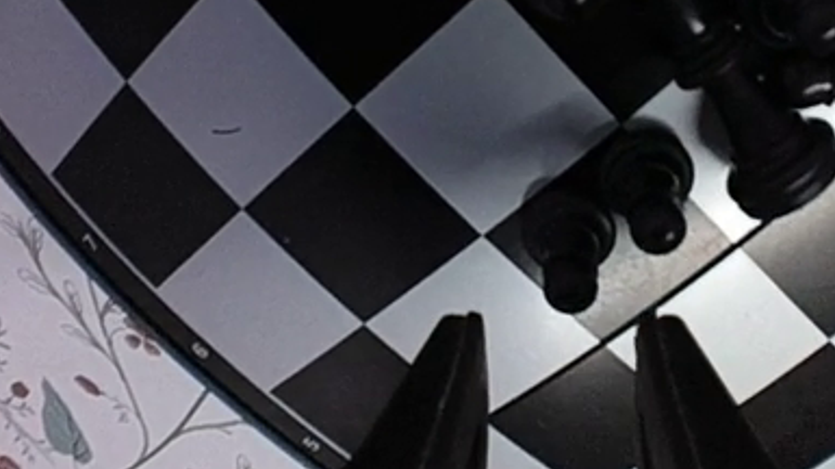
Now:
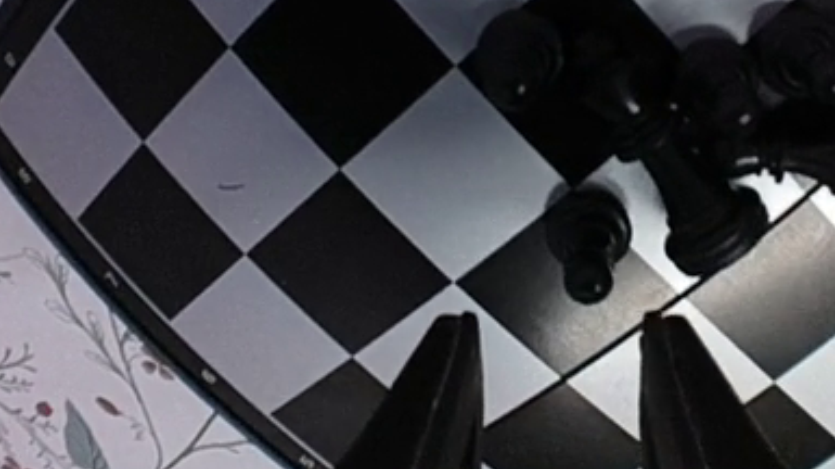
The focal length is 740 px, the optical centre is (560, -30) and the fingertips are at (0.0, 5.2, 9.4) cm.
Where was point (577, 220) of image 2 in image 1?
[629, 159]
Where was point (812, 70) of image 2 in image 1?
out of view
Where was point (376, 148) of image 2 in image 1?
[396, 81]
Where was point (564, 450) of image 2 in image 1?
[601, 422]
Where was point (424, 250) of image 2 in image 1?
[449, 200]
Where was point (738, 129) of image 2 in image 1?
[822, 45]
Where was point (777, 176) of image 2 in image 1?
out of view
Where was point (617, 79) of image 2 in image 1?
out of view
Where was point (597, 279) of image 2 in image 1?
[659, 223]
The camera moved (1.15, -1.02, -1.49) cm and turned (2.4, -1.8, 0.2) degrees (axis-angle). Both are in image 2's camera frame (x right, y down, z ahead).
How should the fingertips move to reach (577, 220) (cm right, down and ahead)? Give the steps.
Same point in image 1: (629, 159)
Lens distortion: small
With the camera's turn undone = (629, 159) rotated by (-2.4, 1.8, -0.2) degrees = (654, 193)
Disparity in x = 654 - 577 = 77 px
Pixels from centre = 654 - 560 = 94 px
Depth = (focal length · move right - pixels from centre · move ahead) / disparity = (740 · 1.15 - 94 · (-1.49)) / 77 = (851 - (-140.06)) / 77 = 991.06 / 77 = 12.9 cm
Right of the camera = (x - centre x) · depth / focal length = (577 - 560) · 12.9 / 740 = 0.3 cm
Down from the camera = (y - centre y) · depth / focal length = (220 - (-30)) · 12.9 / 740 = 4.4 cm
Offset = (right, down, depth) - fingertips = (0.3, 4.4, 12.9) - (0.0, 5.2, 9.4) = (0.3, -0.8, 3.5) cm
Between the fingers? no
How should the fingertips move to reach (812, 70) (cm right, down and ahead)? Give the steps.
Same point in image 1: out of view, so can't triangulate
Depth ≈ 10.9 cm
Right of the camera ≈ 3.9 cm
Down from the camera ≈ 1.5 cm
Offset = (right, down, depth) - fingertips = (3.9, 1.5, 10.9) - (0.0, 5.2, 9.4) = (3.9, -3.7, 1.5) cm
Between the fingers? no
